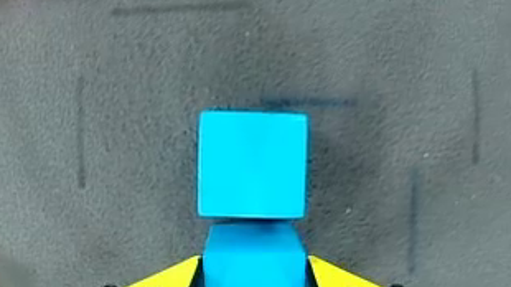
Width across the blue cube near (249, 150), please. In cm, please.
3.0 cm

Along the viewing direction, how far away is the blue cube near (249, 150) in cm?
9.6 cm

